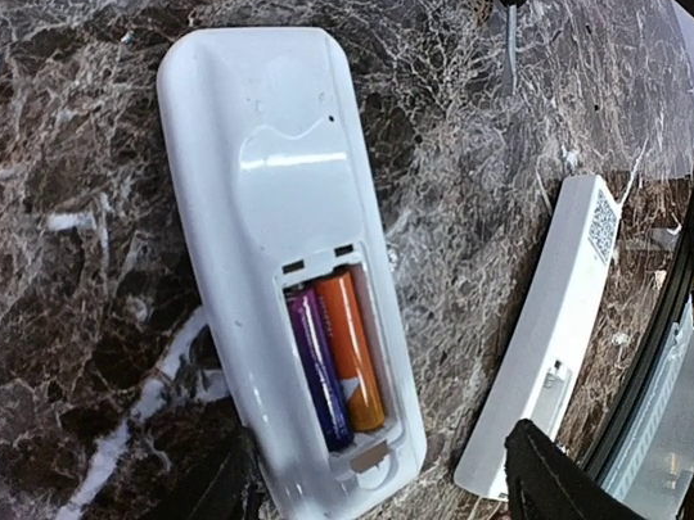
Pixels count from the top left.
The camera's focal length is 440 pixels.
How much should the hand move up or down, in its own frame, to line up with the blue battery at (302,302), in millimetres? Up: 31 millimetres
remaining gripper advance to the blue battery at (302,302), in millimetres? 16 millimetres
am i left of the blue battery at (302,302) No
